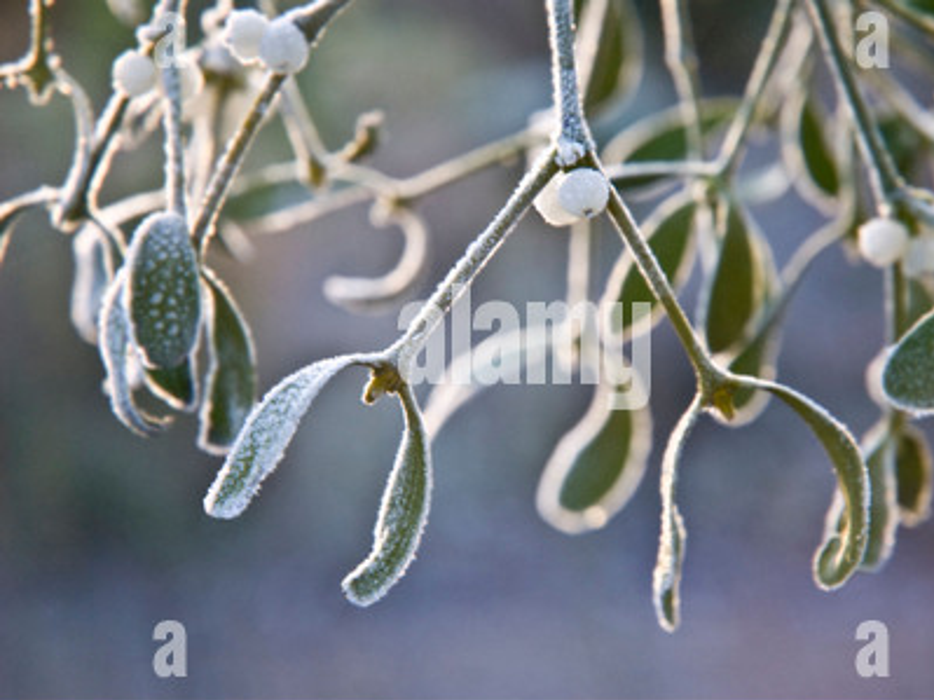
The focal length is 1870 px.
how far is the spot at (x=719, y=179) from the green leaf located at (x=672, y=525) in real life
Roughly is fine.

about 14 centimeters

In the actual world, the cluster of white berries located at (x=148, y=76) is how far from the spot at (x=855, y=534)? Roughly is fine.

about 16 centimeters

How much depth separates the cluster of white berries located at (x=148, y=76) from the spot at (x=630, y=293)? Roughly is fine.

about 8 centimeters

